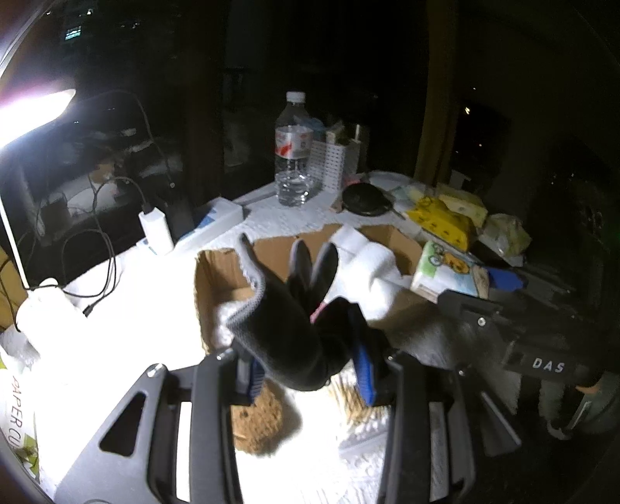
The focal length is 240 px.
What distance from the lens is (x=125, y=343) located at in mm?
199

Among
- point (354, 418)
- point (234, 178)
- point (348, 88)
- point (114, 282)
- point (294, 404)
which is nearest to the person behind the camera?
point (354, 418)

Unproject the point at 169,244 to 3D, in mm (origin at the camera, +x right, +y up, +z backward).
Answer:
(-195, 7, -294)

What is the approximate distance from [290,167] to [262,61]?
0.26 m

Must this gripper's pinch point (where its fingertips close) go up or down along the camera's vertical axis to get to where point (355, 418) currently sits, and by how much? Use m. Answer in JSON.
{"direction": "down", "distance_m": 0.104}

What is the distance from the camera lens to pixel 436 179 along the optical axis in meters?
0.89

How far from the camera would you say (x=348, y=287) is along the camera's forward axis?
27.3cm

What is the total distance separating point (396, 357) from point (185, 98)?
470 mm

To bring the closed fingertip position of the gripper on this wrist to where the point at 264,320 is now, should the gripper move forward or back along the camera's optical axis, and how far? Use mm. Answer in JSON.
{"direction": "back", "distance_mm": 68}

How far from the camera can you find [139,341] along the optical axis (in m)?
0.21

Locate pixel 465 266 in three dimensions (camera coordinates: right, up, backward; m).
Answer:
(0.120, -0.013, -0.153)

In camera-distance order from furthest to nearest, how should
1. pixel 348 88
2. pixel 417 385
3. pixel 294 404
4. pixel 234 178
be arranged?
pixel 348 88, pixel 234 178, pixel 294 404, pixel 417 385

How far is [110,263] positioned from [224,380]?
336 millimetres

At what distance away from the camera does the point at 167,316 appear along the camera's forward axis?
24.2cm

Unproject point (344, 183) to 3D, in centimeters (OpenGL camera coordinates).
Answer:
(8.2, 15.1, -52.3)

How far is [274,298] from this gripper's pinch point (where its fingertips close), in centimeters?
6.8

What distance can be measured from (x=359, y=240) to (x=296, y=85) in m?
0.43

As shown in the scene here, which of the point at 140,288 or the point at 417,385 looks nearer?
the point at 417,385

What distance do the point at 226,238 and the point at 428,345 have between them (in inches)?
13.14

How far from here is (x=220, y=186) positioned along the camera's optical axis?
0.48 metres

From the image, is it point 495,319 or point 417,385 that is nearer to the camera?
point 417,385

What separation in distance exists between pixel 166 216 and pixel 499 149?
2061 millimetres

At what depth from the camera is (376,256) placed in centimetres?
26.2

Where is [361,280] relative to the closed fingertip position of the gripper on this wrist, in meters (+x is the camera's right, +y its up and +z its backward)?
(0.060, 0.000, -0.131)

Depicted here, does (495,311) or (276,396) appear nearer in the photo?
(495,311)

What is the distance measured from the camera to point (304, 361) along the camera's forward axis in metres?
0.07

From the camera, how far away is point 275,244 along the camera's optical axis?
0.881 ft
